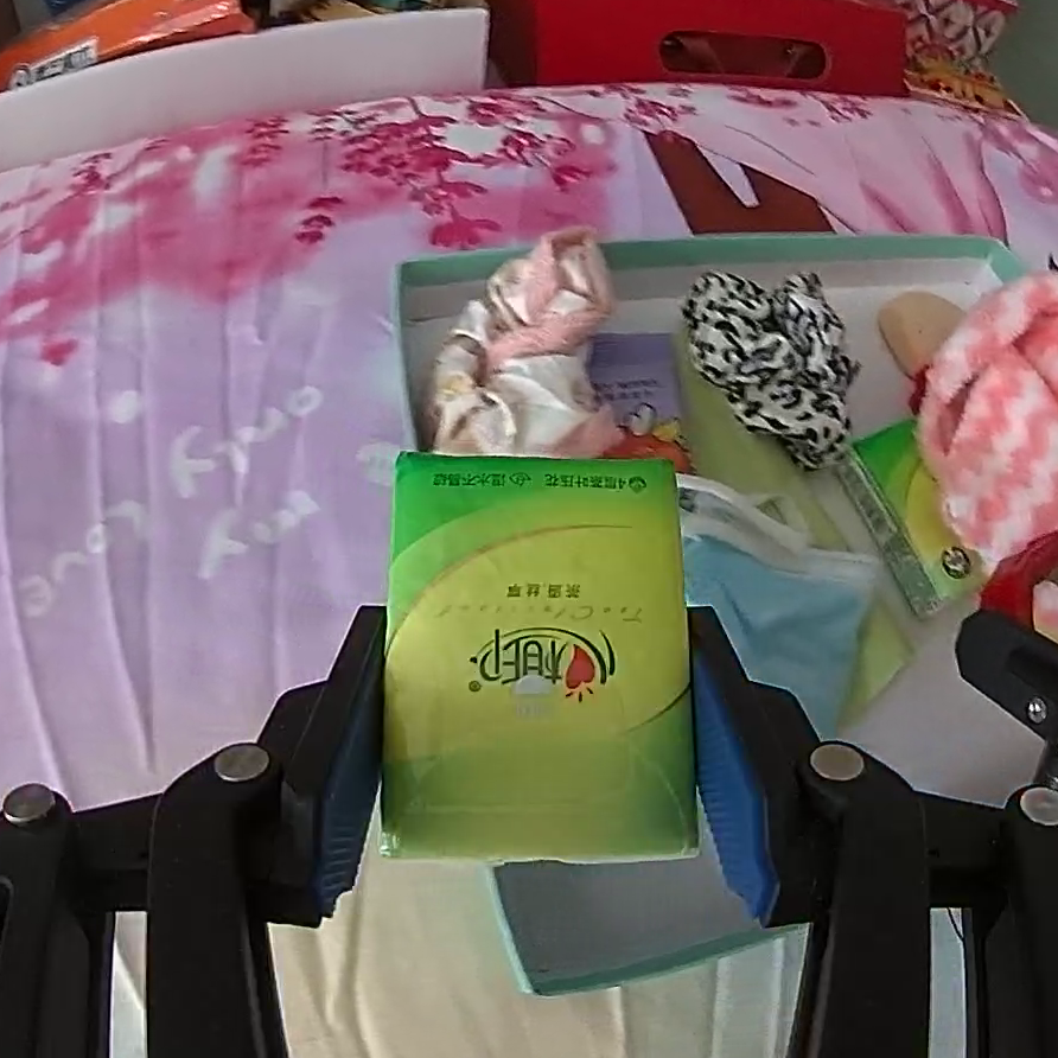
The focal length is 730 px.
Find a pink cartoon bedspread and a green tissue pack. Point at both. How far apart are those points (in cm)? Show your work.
Pink cartoon bedspread: pixel (34, 488), depth ≈ 21.6 cm
Green tissue pack: pixel (535, 698), depth ≈ 9.7 cm
Offset across the image ≈ 17.7 cm
Depth offset = 21.6 - 9.7 = 11.9 cm
Total distance = √(offset across the image² + depth offset²) = √(17.7² + 11.9²) = 21.3 cm
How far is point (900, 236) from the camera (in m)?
0.290
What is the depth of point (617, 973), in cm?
13.6
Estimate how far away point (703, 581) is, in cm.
17.6
